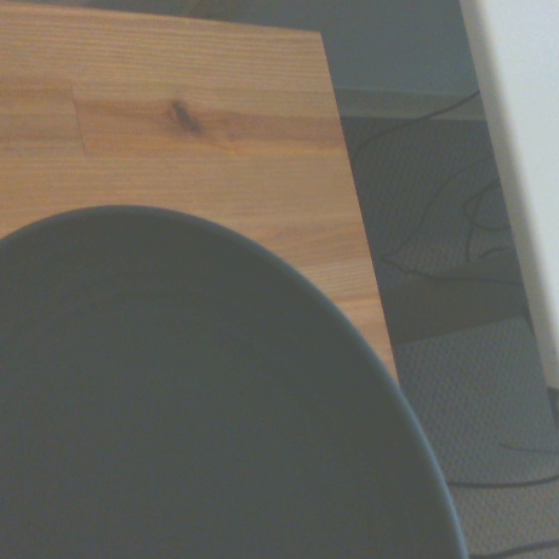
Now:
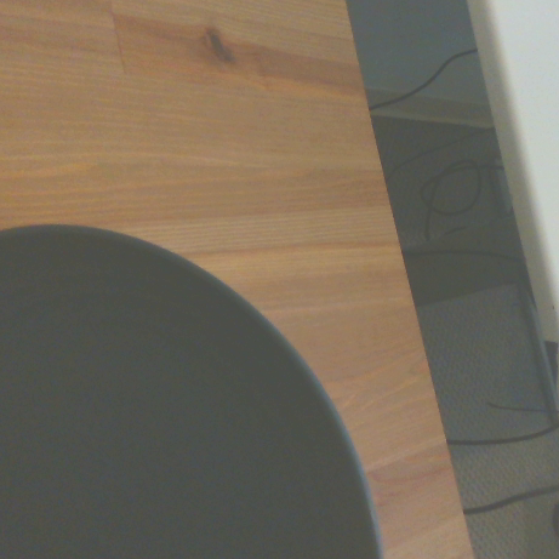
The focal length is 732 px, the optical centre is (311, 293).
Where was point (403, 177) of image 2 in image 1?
[466, 180]
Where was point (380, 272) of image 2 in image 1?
[356, 326]
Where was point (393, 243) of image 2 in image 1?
[372, 295]
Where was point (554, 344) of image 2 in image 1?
[556, 391]
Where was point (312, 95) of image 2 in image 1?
[286, 154]
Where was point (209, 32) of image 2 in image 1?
[175, 105]
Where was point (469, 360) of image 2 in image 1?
[537, 367]
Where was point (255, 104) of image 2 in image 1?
[222, 171]
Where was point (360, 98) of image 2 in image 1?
[340, 152]
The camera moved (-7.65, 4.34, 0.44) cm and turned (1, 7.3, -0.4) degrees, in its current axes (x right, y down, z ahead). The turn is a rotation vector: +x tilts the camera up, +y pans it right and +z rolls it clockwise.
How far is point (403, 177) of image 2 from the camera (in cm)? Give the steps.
Match in image 1: (466, 180)
Lens distortion: small
Without the rotation = (466, 180) rotated by (-1, -7.3, 0.4) degrees = (371, 196)
Disparity in x = 371 − 403 = -32 px
Pixels from centre = 371 − 311 = 60 px
Depth = (focal length × move right − pixels from centre × move ahead) ÷ disparity = (732 × (-7.65) − 60 × 0.44) ÷ (-32) = (-5599.8 − 26.4) ÷ (-32) = -5626.2 ÷ (-32) = 175.8 cm
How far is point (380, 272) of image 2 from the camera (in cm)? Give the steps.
Match in image 1: (356, 326)
Lens distortion: small
Without the rotation = (356, 326) rotated by (-1, -7.3, 0.4) degrees = (262, 339)
Disparity in x = 262 − 380 = -118 px
Pixels from centre = 262 − 311 = -49 px
Depth = (focal length × move right − pixels from centre × move ahead) ÷ disparity = (732 × (-7.65) − (-49) × 0.44) ÷ (-118) = (-5599.8 − (-21.56)) ÷ (-118) = -5578.24 ÷ (-118) = 47.3 cm
